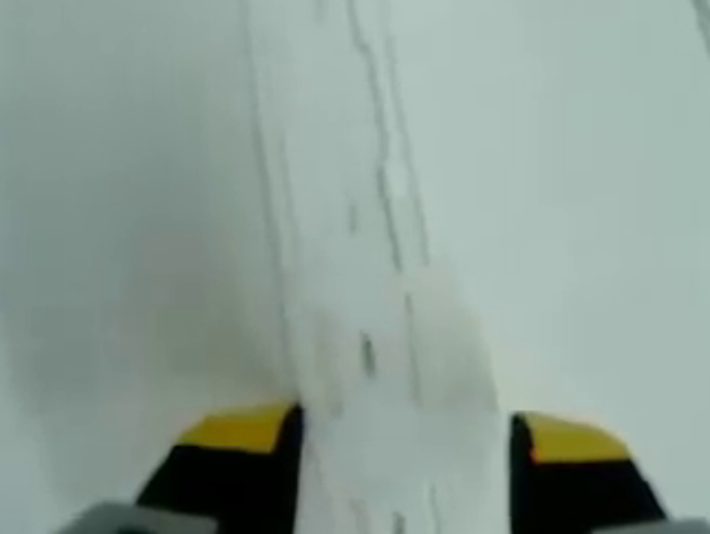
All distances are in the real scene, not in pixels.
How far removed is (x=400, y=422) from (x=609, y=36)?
14.6 centimetres

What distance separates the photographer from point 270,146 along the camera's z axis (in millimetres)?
123

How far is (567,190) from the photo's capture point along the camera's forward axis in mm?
132

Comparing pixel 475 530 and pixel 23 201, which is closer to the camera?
pixel 23 201

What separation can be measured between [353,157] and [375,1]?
0.159ft

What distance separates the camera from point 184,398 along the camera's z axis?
0.129m

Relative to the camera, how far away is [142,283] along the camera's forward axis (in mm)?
125

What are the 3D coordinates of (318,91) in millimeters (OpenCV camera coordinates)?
(-11, -48, 123)

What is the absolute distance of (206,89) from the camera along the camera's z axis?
120 millimetres

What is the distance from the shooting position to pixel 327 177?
12.5cm

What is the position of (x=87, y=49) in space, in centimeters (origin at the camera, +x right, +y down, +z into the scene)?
(-8.6, -6.3, 11.5)

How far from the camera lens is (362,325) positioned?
13.1cm

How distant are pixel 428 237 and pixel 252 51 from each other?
0.242 feet

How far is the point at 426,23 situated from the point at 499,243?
0.070 m

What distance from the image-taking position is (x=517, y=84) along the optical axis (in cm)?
12.7

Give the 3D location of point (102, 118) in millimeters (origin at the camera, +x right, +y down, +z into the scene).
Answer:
(-76, -41, 119)

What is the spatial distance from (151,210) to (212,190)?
0.064ft

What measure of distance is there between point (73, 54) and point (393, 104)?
0.338ft

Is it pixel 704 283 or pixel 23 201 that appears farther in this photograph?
pixel 704 283

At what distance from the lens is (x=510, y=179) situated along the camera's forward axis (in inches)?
5.13

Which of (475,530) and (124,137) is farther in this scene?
(475,530)
